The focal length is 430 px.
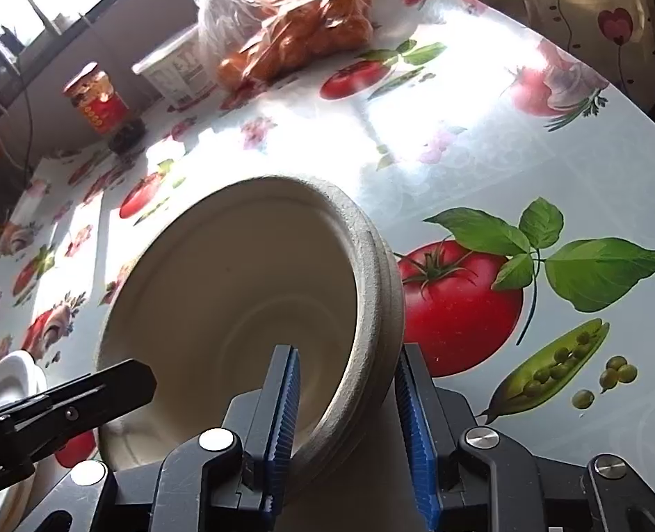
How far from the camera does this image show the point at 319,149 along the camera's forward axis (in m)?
0.302

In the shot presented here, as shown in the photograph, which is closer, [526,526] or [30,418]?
[526,526]

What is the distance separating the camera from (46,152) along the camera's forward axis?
75.2 cm

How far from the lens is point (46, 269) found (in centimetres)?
45.1

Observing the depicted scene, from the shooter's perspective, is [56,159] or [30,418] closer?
[30,418]

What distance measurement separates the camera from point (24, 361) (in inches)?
11.03

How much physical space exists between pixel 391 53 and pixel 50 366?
41.5 cm

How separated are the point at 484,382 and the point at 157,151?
471 millimetres

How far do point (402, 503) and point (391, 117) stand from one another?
0.242 meters

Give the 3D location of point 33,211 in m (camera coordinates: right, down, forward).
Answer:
(-0.524, -0.089, 0.626)

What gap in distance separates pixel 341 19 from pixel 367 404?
1.297 feet

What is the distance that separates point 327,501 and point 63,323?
1.024 ft

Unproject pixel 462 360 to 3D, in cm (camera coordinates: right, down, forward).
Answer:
(5.2, 3.7, 15.7)

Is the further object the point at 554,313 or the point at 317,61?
the point at 317,61

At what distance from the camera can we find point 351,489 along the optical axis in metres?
0.145

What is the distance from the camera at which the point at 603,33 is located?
345 mm

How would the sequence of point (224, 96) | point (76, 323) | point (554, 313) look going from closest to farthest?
point (554, 313) < point (76, 323) < point (224, 96)

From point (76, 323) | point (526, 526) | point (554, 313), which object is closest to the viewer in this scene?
point (526, 526)

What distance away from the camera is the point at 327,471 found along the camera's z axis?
106mm

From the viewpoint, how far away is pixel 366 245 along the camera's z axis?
0.395 ft

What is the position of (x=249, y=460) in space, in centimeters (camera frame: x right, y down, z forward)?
(-1.5, 3.8, 7.6)

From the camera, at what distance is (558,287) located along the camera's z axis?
0.506ft

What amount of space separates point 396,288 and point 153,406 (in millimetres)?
116
